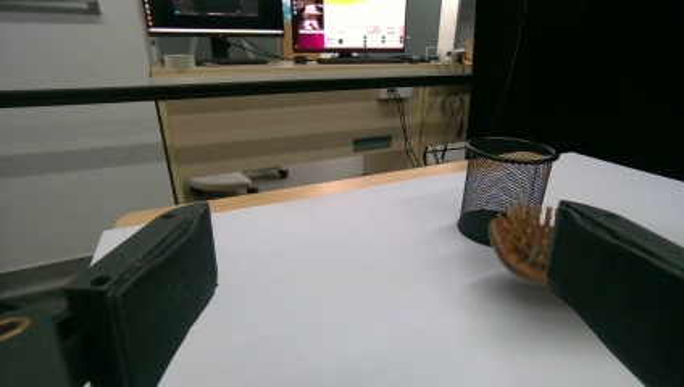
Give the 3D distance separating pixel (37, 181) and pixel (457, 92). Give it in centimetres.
179.8 centimetres.
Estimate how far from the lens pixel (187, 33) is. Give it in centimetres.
157.7 centimetres.
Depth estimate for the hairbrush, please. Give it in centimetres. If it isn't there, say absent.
27.8 centimetres.
